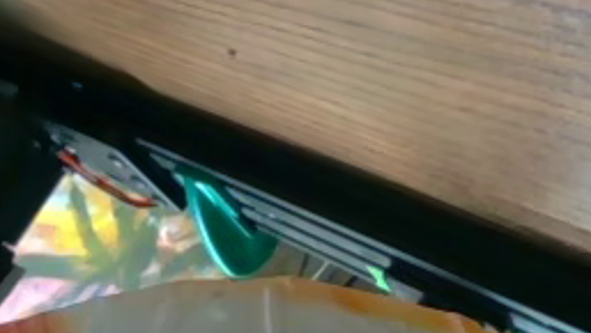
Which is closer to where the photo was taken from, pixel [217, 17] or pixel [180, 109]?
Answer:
Pixel [217, 17].
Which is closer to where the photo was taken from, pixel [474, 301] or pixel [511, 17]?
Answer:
Pixel [511, 17].
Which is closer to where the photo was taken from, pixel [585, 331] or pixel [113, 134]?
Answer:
Pixel [585, 331].
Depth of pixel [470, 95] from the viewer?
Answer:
17.7 centimeters.
